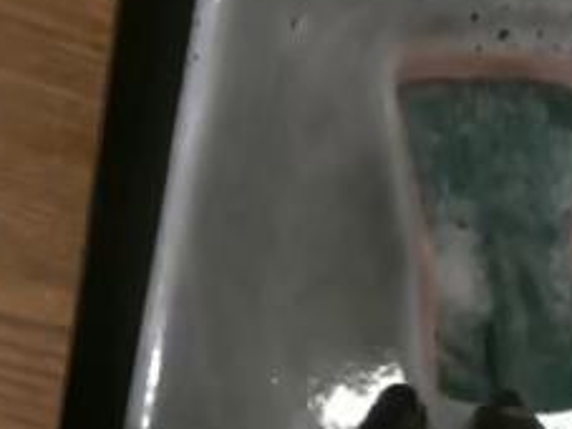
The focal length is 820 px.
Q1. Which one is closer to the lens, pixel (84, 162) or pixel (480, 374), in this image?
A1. pixel (480, 374)

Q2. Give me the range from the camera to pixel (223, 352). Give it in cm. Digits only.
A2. 26.2

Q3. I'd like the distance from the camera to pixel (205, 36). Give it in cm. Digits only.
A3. 23.2

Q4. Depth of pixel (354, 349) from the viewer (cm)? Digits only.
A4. 24.8

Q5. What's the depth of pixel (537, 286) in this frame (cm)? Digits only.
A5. 20.6

